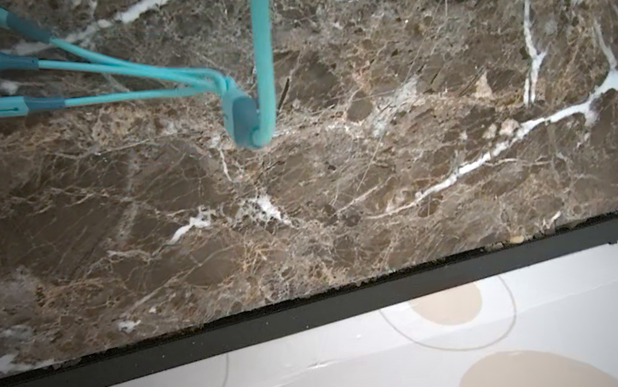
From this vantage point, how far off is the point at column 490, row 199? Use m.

0.322 metres

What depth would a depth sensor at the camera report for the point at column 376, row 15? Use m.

0.257 metres

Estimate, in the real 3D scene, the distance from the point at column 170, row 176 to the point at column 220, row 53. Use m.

0.069 metres

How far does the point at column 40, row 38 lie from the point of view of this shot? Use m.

0.199 metres

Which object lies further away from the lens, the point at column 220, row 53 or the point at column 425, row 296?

the point at column 425, row 296

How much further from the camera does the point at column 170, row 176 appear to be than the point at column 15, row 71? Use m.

0.041 metres

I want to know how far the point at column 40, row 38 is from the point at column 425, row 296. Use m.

0.304 metres

